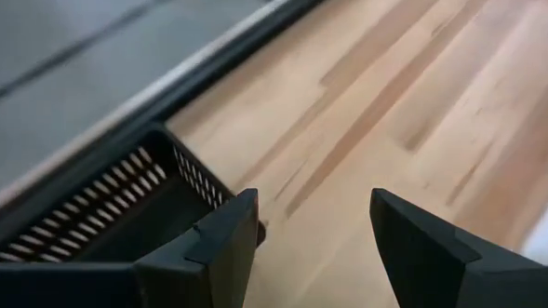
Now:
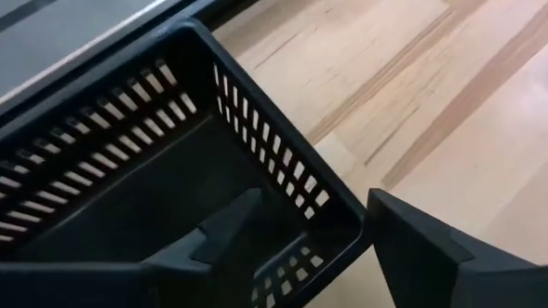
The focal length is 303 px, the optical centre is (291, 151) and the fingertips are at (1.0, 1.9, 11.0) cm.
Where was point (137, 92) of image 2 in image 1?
[126, 168]
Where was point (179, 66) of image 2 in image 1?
[152, 150]
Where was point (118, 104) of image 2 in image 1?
[115, 177]
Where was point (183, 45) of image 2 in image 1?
[152, 140]
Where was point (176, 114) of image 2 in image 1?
[152, 180]
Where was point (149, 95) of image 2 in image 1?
[134, 169]
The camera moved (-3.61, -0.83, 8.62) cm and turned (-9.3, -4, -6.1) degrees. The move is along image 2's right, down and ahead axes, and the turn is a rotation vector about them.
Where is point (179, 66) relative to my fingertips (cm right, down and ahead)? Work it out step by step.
Same point in image 1: (152, 150)
Lens distortion: small, but the point shifts too little to triangulate reliably
Estimated depth ≈ 13.2 cm
Right of the camera = (x − centre x) × depth / focal length = (179 − 291) × 13.2 / 303 = -4.9 cm
Down from the camera = (y − centre y) × depth / focal length = (66 − 151) × 13.2 / 303 = -3.7 cm
Offset = (right, down, depth) − fingertips = (-4.9, -3.7, 13.2) − (1.0, 1.9, 11.0) = (-5.9, -5.6, 2.2) cm
Between the fingers? no
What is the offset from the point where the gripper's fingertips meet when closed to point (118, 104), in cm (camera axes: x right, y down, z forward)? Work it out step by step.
Same point in image 1: (115, 177)
Lens distortion: small, but the point shifts too little to triangulate reliably
Estimated depth ≈ 12.8 cm
Right of the camera = (x − centre x) × depth / focal length = (118 − 291) × 12.8 / 303 = -7.3 cm
Down from the camera = (y − centre y) × depth / focal length = (104 − 151) × 12.8 / 303 = -2.0 cm
Offset = (right, down, depth) − fingertips = (-7.3, -2.0, 12.8) − (1.0, 1.9, 11.0) = (-8.3, -3.9, 1.8) cm
Between the fingers? no
